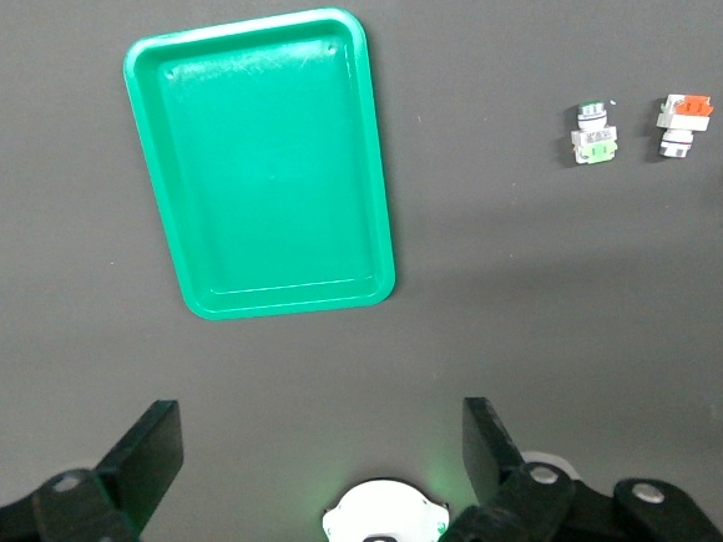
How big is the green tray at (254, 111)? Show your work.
Real size ≈ 32.9 cm
Opposite edges: (240, 23), (279, 313)
Size in the image = sqrt((279 - 240)^2 + (313 - 23)^2) = 293 px
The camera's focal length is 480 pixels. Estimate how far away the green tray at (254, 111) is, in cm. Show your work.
Depth = focal length * real size / size in the image = 480 * 32.9 / 293 = 53.9 cm
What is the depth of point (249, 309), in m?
0.598
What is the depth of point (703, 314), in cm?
58.7
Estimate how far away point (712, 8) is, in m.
0.484
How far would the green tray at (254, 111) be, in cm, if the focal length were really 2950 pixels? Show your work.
Depth = focal length * real size / size in the image = 2950 * 32.9 / 293 = 331.2 cm
